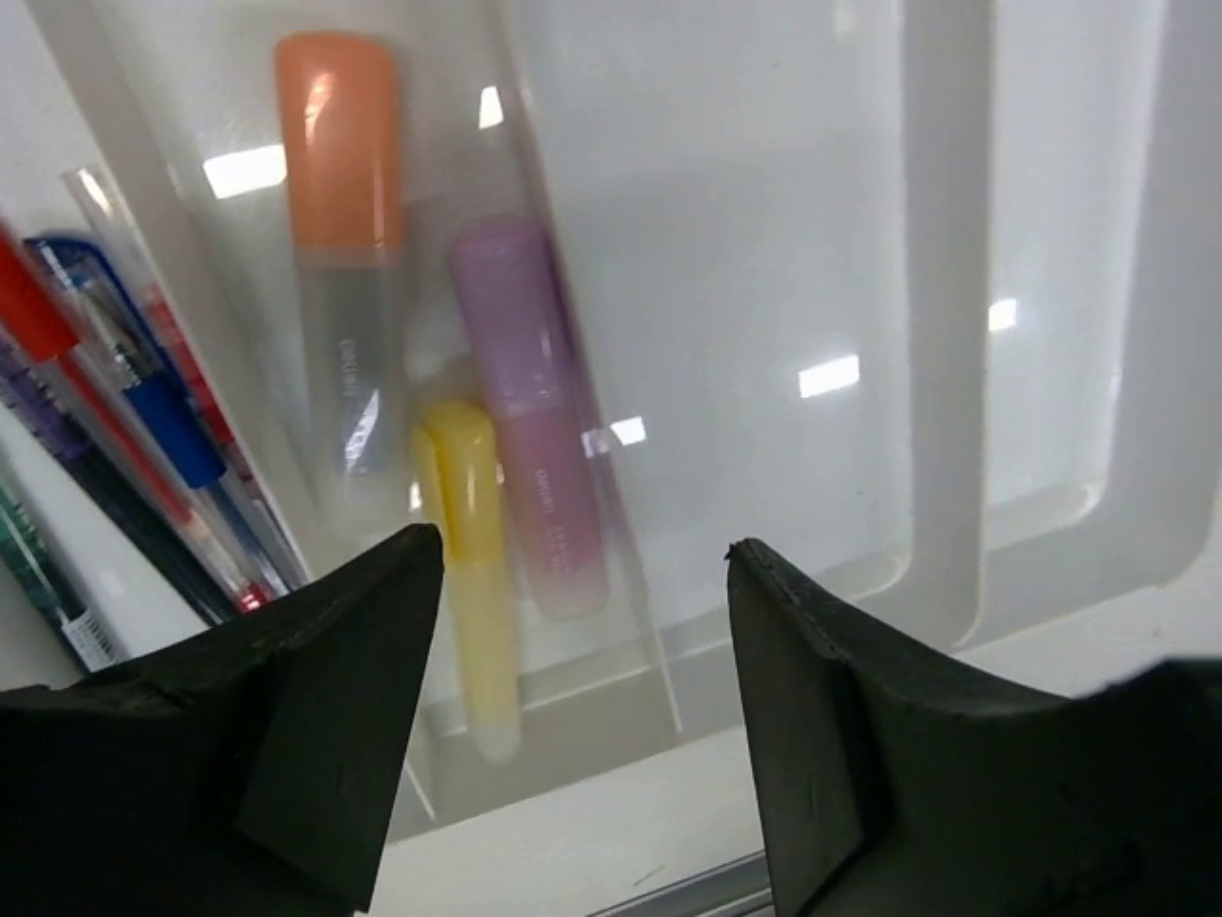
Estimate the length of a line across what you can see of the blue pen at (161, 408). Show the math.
Real size ≈ 9.7 cm
Endpoints: (59, 237), (265, 583)
Size in the image = √((265 − 59)² + (583 − 237)²) = 403 px
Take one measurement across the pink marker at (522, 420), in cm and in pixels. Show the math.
Real size ≈ 2.2 cm
Endpoints: (494, 428), (576, 408)
Size in the image = √((576 − 494)² + (428 − 408)²) = 84 px
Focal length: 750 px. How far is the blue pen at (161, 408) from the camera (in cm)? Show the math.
Depth = focal length × real size / size in the image = 750 × 9.7 / 403 = 18.1 cm
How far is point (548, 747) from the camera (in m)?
0.242
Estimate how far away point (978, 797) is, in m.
0.052
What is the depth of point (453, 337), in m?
0.194
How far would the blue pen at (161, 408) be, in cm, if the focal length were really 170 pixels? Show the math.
Depth = focal length × real size / size in the image = 170 × 9.7 / 403 = 4.1 cm
